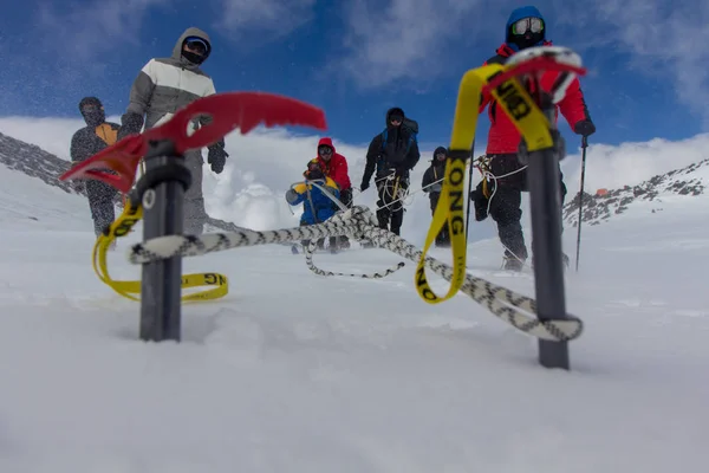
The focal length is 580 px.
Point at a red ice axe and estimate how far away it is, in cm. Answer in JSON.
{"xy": [206, 135], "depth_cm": 59.6}
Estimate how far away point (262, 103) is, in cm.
55.6
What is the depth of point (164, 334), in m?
0.60
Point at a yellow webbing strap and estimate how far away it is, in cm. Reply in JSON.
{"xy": [462, 154], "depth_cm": 64.0}
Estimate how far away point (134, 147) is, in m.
0.67
